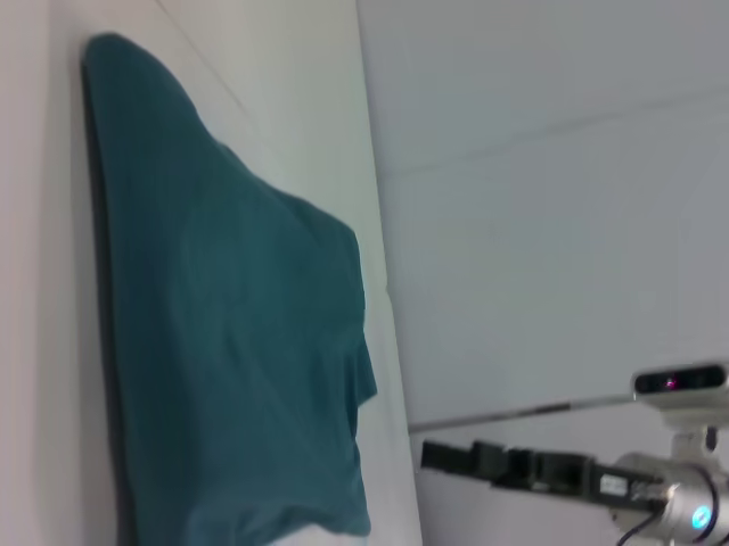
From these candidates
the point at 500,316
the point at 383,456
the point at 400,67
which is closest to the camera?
the point at 383,456

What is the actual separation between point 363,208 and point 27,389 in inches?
25.84

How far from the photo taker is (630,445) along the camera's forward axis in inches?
30.78

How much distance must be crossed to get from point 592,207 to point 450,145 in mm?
218

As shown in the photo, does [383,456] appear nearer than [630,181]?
Yes

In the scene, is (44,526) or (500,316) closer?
(44,526)

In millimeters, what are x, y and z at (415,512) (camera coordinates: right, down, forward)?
(69, 276, 818)

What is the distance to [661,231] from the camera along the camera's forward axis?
848 mm

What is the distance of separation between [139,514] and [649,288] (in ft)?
2.303

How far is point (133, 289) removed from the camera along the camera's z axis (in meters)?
0.301

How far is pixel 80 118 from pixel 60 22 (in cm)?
4.5

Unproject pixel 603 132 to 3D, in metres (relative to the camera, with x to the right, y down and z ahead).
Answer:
(0.322, -0.190, 0.913)

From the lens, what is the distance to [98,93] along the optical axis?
322mm

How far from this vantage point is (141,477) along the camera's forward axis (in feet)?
0.936

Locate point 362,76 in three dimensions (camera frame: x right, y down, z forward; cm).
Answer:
(0.9, -30.7, 106.1)

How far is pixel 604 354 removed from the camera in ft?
2.690

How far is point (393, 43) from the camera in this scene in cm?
108.0

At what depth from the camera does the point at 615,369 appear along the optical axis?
0.811 m

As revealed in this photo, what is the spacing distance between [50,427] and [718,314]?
75.2 centimetres

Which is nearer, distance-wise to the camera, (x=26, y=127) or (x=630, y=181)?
(x=26, y=127)

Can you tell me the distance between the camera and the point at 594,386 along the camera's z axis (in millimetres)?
813

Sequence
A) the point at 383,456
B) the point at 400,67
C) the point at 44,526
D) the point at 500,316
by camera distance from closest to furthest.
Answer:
the point at 44,526, the point at 383,456, the point at 500,316, the point at 400,67

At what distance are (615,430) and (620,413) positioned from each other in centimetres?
2.0
